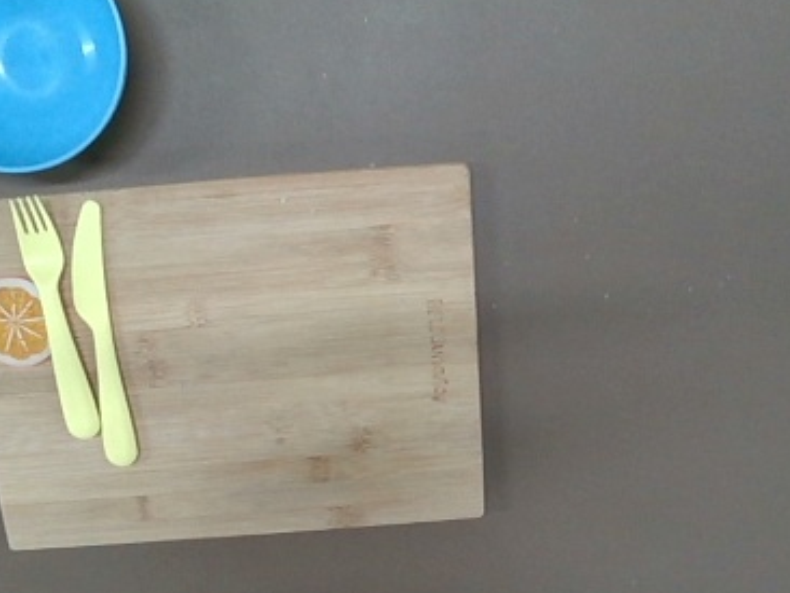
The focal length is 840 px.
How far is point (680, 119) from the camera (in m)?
0.525
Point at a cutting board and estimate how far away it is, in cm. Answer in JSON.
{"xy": [298, 311], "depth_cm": 53.7}
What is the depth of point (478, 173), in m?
0.530
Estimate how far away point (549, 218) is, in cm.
53.8
